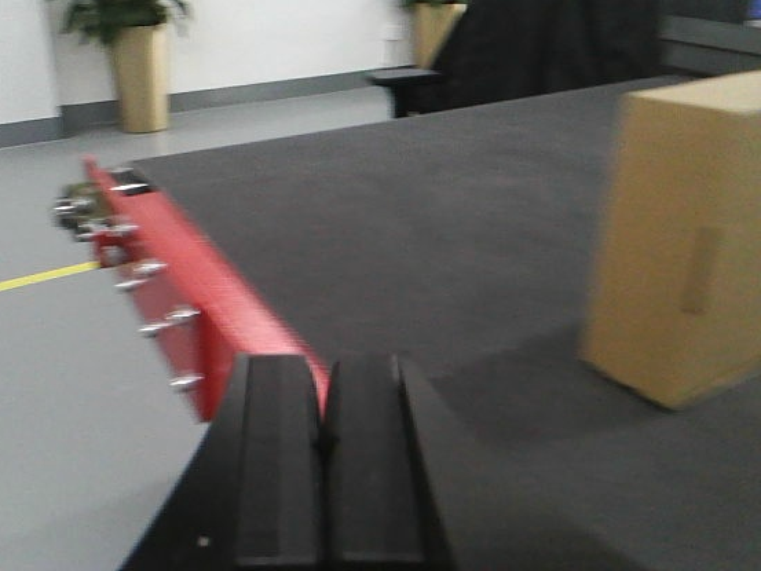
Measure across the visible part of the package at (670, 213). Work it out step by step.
Real span ≈ 17.2 cm
Opposite edges: (670, 85), (670, 407)
Apparent span = 407 - 85 = 322 px
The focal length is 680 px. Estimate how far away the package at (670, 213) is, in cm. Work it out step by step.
Distance from the camera = focal length × real span / apparent span = 680 × 17.2 / 322 = 36.3 cm
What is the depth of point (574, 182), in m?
0.730
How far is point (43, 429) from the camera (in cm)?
151.8
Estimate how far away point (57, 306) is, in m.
2.007
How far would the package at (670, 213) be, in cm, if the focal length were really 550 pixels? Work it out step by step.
Distance from the camera = focal length × real span / apparent span = 550 × 17.2 / 322 = 29.4 cm
